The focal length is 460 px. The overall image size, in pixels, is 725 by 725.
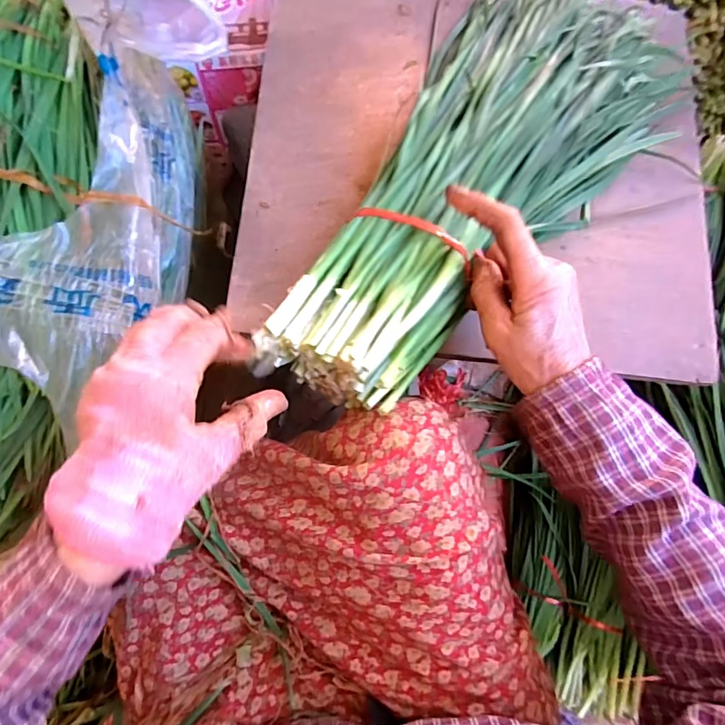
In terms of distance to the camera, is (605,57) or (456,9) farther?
(456,9)

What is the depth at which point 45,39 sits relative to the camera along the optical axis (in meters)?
0.379

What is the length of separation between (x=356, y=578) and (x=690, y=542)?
0.675ft

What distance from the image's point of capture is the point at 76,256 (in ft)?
1.033

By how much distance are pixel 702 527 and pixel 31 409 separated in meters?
0.457

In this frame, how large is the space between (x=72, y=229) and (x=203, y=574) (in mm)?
284

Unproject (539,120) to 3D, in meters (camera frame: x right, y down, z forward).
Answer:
(0.141, -0.192, 0.396)

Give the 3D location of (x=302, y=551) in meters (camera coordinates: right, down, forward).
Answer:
(-0.046, 0.144, 0.334)

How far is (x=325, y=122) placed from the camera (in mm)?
459

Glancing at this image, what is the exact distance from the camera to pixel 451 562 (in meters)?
0.291

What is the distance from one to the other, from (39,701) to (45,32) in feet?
1.585

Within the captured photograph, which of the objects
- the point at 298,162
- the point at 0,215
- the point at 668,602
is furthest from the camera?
the point at 298,162

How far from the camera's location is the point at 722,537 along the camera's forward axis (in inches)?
10.87

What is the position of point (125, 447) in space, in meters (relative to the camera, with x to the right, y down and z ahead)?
(-0.117, 0.042, 0.215)

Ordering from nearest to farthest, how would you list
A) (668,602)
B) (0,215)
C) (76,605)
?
(76,605) < (668,602) < (0,215)

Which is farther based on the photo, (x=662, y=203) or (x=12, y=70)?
(x=662, y=203)

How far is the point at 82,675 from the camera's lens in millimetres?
511

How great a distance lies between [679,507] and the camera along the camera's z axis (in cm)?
26.9

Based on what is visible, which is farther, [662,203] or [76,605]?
[662,203]

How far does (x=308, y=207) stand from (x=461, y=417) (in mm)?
462

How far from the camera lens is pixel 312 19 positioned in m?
0.490

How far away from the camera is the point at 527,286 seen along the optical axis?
0.297m

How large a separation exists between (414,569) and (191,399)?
179 millimetres
